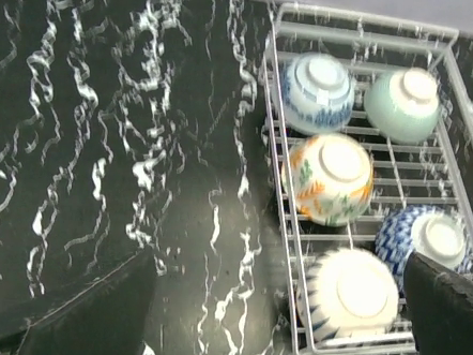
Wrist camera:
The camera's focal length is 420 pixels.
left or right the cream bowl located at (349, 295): Right.
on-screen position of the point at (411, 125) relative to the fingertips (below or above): Above.
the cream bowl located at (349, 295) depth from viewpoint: 41.5 centimetres.
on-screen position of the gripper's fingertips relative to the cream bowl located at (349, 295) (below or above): Above.
